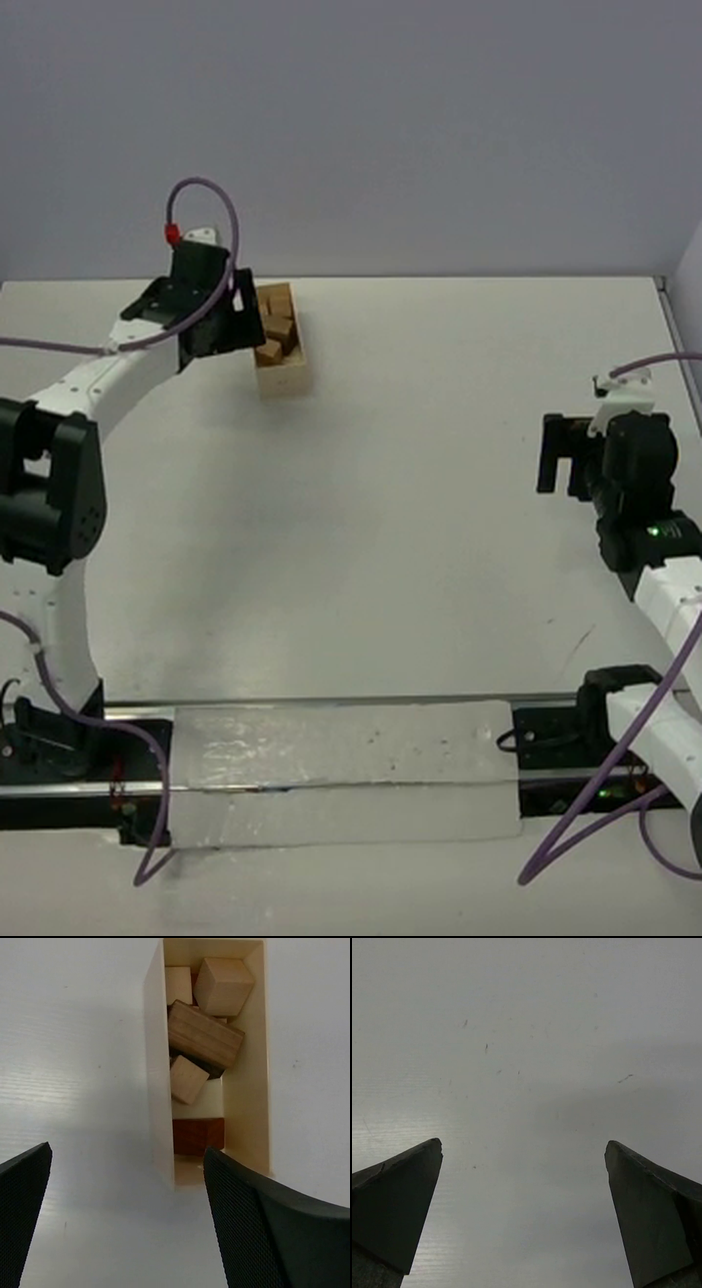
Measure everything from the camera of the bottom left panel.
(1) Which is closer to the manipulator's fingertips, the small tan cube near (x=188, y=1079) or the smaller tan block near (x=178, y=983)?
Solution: the small tan cube
